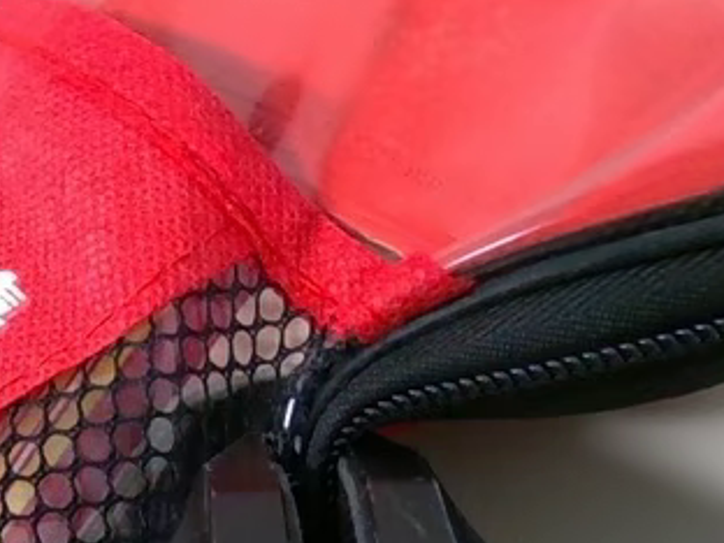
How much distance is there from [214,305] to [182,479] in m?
0.019

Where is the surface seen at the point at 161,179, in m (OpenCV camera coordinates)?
(-0.022, -0.010, 0.102)

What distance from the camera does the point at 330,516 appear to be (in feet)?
0.268

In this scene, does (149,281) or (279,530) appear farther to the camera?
(149,281)

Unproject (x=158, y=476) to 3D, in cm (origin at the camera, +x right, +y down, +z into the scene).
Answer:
(-2.1, 2.2, 9.4)

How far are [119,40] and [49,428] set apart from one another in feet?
0.160

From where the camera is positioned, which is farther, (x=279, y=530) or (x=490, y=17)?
(x=490, y=17)

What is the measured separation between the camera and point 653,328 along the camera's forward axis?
0.081 meters

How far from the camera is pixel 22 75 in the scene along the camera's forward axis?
117mm

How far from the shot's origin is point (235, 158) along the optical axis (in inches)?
4.08

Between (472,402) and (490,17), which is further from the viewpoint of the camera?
(490,17)

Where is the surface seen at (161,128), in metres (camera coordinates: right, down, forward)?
(-0.023, -0.016, 0.105)

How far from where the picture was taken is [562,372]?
0.082 metres

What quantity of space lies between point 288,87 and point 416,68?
0.018m

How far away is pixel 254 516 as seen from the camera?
7.2cm

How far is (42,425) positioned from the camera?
0.098 metres

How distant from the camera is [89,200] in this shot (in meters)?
0.103

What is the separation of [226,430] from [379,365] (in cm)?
2.0

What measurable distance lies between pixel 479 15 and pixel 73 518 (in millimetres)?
78

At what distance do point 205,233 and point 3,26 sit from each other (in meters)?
0.049

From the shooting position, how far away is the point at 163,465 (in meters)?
0.094
